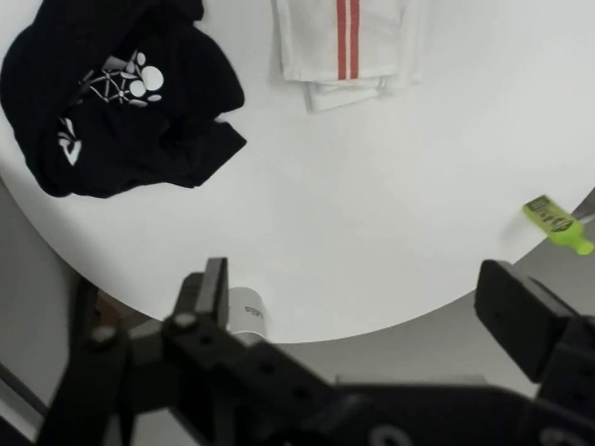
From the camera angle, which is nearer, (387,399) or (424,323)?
(387,399)

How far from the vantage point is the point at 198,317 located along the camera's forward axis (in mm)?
116

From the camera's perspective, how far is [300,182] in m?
0.65

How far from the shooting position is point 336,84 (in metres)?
0.54

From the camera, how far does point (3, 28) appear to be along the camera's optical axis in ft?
1.58

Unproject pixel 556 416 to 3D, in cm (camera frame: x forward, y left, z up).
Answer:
(8.1, -4.4, -3.3)

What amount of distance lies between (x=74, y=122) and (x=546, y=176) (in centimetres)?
65.8

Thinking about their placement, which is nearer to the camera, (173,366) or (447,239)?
(173,366)

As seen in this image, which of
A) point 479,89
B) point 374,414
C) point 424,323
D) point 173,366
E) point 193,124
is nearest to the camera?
point 374,414

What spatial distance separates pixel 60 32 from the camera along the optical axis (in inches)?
17.50

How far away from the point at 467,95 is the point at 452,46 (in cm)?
7.4

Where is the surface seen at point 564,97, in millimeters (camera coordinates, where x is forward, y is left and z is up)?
(634, -355, 167)

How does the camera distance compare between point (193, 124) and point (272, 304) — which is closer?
point (193, 124)

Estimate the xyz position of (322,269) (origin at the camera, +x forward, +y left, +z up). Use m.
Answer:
(0.756, -0.041, -0.077)

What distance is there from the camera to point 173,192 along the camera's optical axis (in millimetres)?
628

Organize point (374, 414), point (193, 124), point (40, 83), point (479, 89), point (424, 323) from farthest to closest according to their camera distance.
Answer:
point (424, 323) > point (479, 89) > point (193, 124) > point (40, 83) > point (374, 414)

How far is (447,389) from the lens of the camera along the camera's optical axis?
0.10 meters

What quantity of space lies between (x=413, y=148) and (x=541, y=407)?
1.928 feet

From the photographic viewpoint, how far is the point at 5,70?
1.584ft

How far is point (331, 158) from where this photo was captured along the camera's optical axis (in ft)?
2.07

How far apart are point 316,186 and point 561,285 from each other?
71.6cm

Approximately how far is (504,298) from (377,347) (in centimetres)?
100.3

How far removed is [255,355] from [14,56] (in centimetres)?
52.2
